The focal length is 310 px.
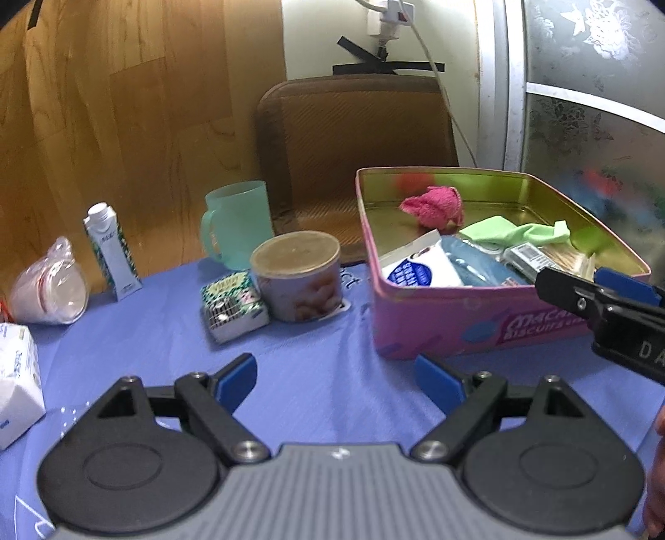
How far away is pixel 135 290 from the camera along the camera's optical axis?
0.355m

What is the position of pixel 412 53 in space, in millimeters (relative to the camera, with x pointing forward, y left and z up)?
(427, -128, 413)

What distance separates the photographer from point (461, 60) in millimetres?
464

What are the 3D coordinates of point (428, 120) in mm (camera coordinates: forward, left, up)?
(475, -154, 290)

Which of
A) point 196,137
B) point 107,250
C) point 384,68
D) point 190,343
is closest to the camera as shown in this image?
point 190,343

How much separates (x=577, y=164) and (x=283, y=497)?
0.643 metres

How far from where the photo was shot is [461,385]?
0.336 feet

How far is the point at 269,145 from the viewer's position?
0.413 metres

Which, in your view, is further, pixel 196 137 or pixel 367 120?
pixel 367 120

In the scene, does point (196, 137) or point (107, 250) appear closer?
point (107, 250)

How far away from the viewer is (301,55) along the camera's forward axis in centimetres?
37.1

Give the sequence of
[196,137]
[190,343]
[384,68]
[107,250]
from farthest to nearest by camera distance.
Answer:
1. [384,68]
2. [196,137]
3. [107,250]
4. [190,343]

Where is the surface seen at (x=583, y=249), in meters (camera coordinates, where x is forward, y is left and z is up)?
(0.319, -0.326, 0.047)

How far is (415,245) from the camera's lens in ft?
0.990

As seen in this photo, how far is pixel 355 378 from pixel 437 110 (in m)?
0.483

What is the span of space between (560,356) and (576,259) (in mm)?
148

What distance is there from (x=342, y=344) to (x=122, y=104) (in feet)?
1.428

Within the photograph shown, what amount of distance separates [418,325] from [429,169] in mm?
316

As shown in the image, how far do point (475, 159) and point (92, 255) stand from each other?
30.32 inches

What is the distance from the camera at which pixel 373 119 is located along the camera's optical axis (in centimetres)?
44.2

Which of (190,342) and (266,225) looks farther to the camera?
(266,225)

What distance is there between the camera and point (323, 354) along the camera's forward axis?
243 mm

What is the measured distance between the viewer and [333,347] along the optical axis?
9.78 inches
